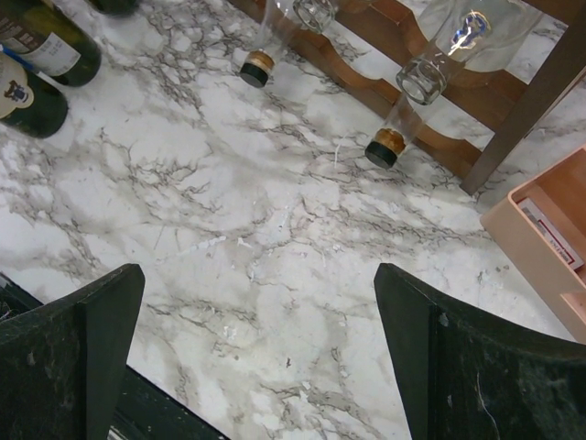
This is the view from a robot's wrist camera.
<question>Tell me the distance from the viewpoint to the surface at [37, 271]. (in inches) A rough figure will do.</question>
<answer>18 in</answer>
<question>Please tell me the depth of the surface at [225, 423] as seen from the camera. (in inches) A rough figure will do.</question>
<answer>15 in</answer>
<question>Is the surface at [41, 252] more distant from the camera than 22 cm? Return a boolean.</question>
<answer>true</answer>
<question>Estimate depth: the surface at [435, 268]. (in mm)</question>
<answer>374 mm</answer>
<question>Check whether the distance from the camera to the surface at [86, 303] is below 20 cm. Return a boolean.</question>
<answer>true</answer>
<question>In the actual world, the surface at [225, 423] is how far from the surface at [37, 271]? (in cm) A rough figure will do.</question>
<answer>29 cm</answer>
